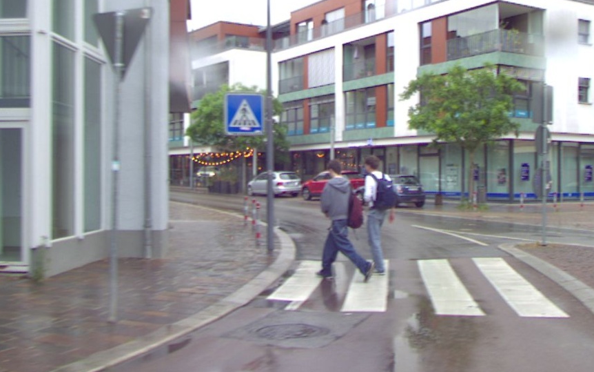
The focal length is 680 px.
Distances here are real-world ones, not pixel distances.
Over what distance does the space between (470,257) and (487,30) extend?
914 inches

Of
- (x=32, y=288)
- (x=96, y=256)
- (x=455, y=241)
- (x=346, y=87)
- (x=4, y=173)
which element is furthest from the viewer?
(x=346, y=87)

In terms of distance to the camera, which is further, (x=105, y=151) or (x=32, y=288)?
(x=105, y=151)

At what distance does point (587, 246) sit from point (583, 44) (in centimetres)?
2504

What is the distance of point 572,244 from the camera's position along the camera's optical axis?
13.3m

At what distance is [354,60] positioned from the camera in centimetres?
4286

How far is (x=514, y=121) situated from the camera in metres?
29.6

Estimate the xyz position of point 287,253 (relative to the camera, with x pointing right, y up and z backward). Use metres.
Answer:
(-0.18, -1.24, -13.14)

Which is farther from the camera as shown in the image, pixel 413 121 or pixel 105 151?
pixel 413 121

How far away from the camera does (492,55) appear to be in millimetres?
32090

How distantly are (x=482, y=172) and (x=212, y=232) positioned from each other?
16391 mm

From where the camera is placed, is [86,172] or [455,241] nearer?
[86,172]

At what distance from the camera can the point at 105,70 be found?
12.1 metres

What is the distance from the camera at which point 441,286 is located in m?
9.30

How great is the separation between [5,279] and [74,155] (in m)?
2.37

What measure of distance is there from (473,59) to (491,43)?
3.56 feet

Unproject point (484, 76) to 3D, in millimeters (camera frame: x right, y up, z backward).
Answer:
(7818, 4389, -28780)

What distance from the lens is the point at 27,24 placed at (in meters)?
9.53

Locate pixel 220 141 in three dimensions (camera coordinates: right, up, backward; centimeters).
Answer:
(-518, 294, -4610)

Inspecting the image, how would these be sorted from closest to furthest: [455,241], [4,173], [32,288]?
[32,288] → [4,173] → [455,241]

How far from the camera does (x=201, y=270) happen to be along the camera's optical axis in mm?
10466

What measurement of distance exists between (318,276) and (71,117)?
4636mm

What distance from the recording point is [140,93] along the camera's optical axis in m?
12.2
